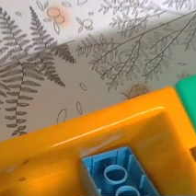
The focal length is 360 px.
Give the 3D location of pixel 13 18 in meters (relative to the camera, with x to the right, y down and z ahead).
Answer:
(-0.056, -0.053, 0.252)

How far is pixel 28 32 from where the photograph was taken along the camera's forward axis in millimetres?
251

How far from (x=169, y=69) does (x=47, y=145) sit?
0.145 m

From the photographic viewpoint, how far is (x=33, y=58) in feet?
0.804

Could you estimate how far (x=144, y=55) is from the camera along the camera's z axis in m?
0.265

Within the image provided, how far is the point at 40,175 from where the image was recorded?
0.671 ft

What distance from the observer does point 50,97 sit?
0.238 m

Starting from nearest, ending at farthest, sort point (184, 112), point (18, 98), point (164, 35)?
point (184, 112) < point (18, 98) < point (164, 35)

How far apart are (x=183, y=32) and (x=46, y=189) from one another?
0.519 feet

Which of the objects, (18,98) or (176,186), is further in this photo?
(18,98)

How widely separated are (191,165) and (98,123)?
47mm

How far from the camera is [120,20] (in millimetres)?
271

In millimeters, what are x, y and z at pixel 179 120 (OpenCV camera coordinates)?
(38, 11, 165)

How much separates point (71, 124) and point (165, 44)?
0.144 metres

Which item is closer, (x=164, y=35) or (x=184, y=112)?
(x=184, y=112)

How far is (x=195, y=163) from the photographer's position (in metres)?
0.159

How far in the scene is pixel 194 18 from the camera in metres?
0.288

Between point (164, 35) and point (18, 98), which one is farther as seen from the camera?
point (164, 35)

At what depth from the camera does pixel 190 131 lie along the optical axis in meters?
0.163

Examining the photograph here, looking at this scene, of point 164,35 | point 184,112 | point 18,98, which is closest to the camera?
point 184,112

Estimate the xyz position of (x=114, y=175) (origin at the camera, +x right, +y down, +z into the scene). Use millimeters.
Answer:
(10, 45, 205)

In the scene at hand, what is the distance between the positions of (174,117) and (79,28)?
0.399 ft

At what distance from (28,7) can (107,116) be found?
0.132 metres
